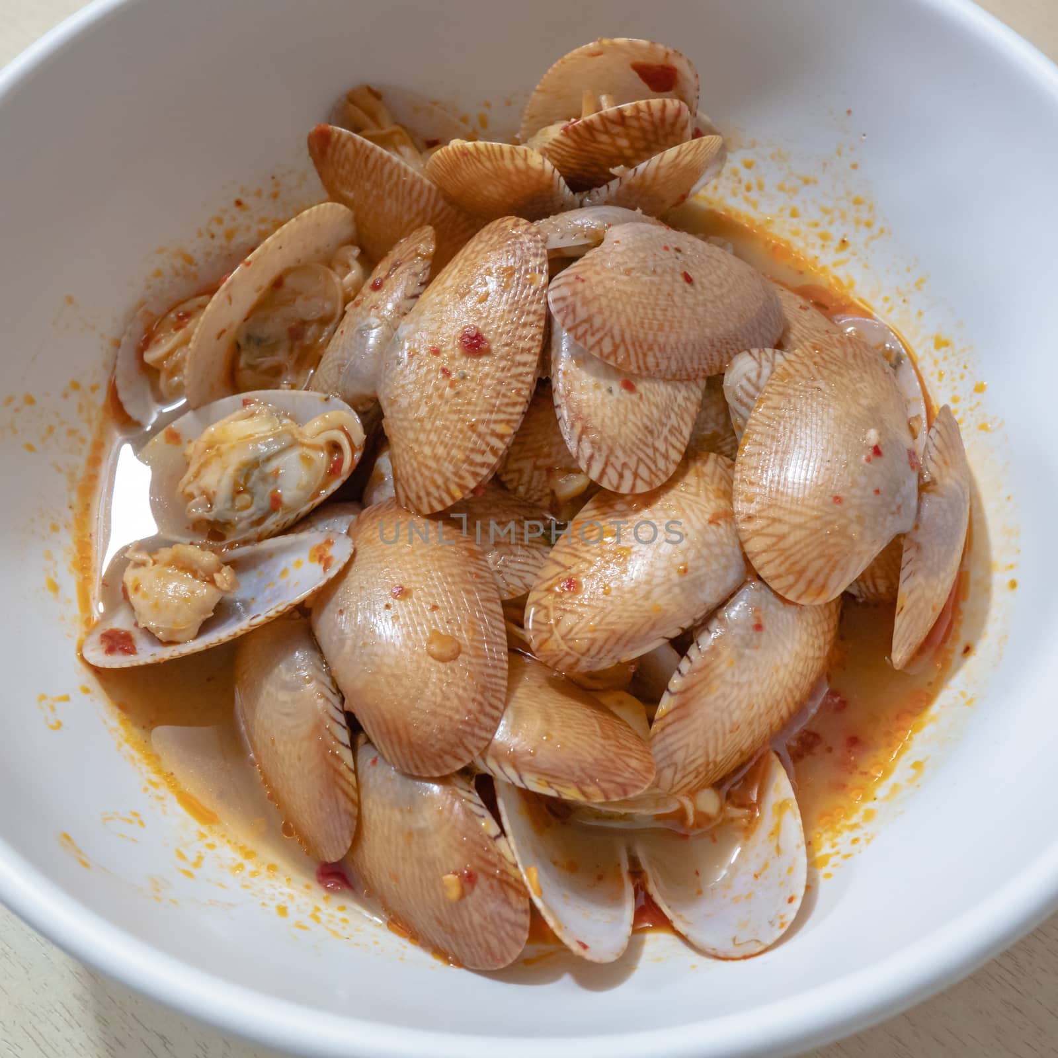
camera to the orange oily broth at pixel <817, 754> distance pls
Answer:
Somewhere near 8 in.
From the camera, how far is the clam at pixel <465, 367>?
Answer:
It's about 7 in away.
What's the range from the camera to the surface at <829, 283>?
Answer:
It's about 9 in away.
